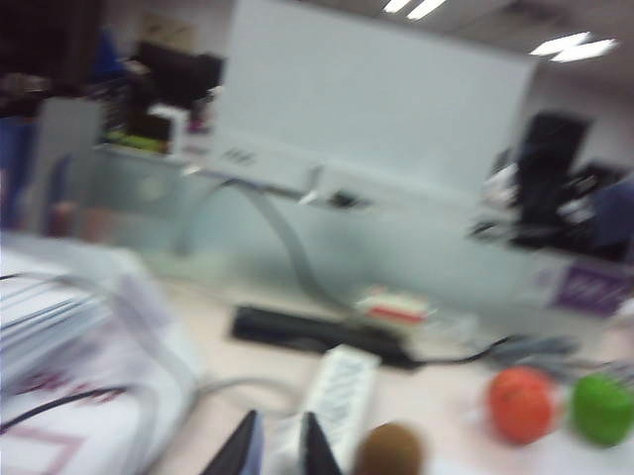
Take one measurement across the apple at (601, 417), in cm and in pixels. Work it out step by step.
Real size ~ 9.2 cm
Edges: (601, 369), (601, 446)
Size in the image = 446 - 369 = 77 px
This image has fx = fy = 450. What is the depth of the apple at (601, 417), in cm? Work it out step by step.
Depth = focal length * real size / size in the image = 450 * 9.2 / 77 = 53.8 cm
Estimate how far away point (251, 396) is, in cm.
46.8
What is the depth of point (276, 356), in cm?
55.5
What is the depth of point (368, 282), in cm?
72.7
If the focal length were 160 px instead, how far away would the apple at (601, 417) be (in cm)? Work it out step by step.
Depth = focal length * real size / size in the image = 160 * 9.2 / 77 = 19.1 cm
